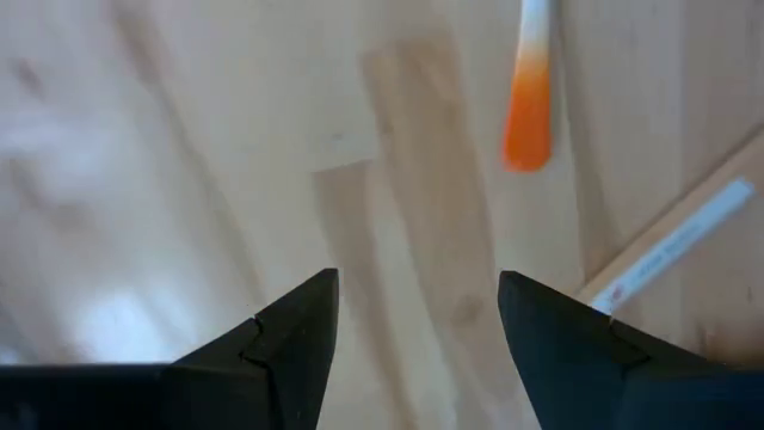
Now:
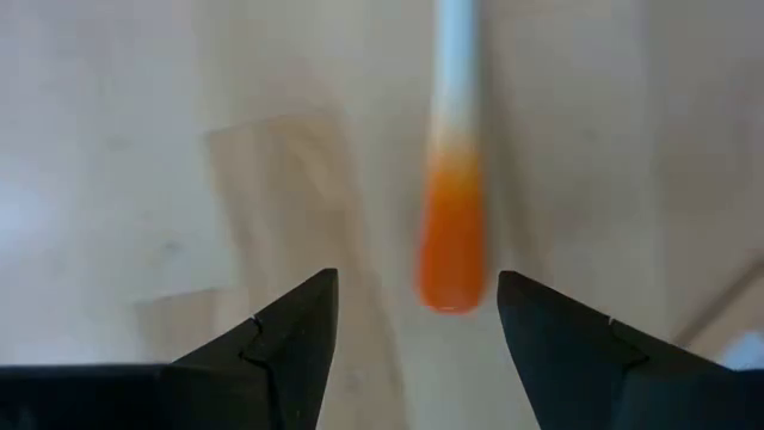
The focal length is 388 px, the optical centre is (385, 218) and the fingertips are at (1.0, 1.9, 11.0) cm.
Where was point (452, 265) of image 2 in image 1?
[529, 137]
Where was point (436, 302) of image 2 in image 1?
[517, 163]
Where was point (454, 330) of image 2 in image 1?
[528, 183]
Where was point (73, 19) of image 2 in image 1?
out of view
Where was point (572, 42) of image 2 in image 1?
out of view
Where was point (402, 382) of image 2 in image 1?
[491, 222]
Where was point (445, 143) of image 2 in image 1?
[525, 55]
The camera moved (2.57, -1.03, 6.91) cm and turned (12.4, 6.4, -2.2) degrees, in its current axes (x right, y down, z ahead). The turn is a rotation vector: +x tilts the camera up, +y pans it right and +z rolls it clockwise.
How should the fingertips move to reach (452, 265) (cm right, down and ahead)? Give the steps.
In image 1: (529, 137)
Lens distortion: small
Corrected for the turn = (529, 137) rotated by (-12.4, -6.4, 2.2) degrees = (480, 228)
Shift in y = 228 − 265 = -37 px
Pixels from centre = 228 − 218 = 10 px
Depth = (focal length × move down − pixels from centre × move ahead) ÷ shift = (388 × (-1.03) − 10 × 6.91) ÷ (-37) = (-399.64 − 69.1) ÷ (-37) = -468.74 ÷ (-37) = 12.7 cm
Right of the camera = (x − centre x) × depth ÷ focal length = (452 − 385) × 12.7 ÷ 388 = 2.2 cm
Down from the camera = (y − centre y) × depth ÷ focal length = (265 − 218) × 12.7 ÷ 388 = 1.5 cm
From the fingertips = (right, down, depth) − fingertips = (2.2, 1.5, 12.7) − (1.0, 1.9, 11.0) = (1.2, -0.4, 1.7) cm
Would closing now pinch that exact spot? no
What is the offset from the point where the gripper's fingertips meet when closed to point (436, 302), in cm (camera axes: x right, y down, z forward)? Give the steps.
In image 1: (517, 163)
Lens distortion: small
Corrected for the turn = (517, 163) rotated by (-12.4, -6.4, 2.2) degrees = (470, 252)
Shift in y = 252 − 302 = -50 px
Pixels from centre = 252 − 218 = 34 px
Depth = (focal length × move down − pixels from centre × move ahead) ÷ shift = (388 × (-1.03) − 34 × 6.91) ÷ (-50) = (-399.64 − 234.94) ÷ (-50) = -634.58 ÷ (-50) = 12.7 cm
Right of the camera = (x − centre x) × depth ÷ focal length = (436 − 385) × 12.7 ÷ 388 = 1.7 cm
Down from the camera = (y − centre y) × depth ÷ focal length = (302 − 218) × 12.7 ÷ 388 = 2.7 cm
From the fingertips = (right, down, depth) − fingertips = (1.7, 2.7, 12.7) − (1.0, 1.9, 11.0) = (0.7, 0.8, 1.7) cm
Would closing now pinch that exact spot? maybe
